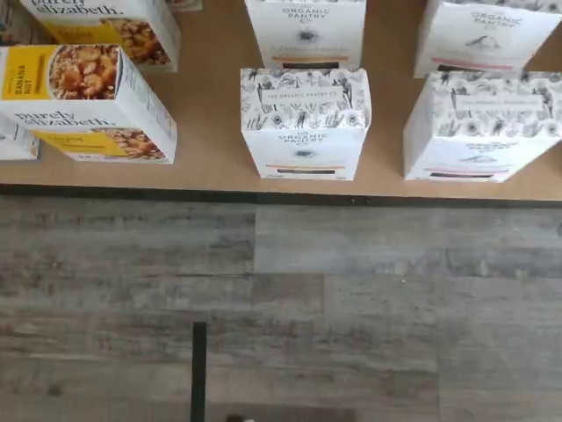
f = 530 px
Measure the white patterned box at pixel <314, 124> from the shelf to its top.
19.2 centimetres
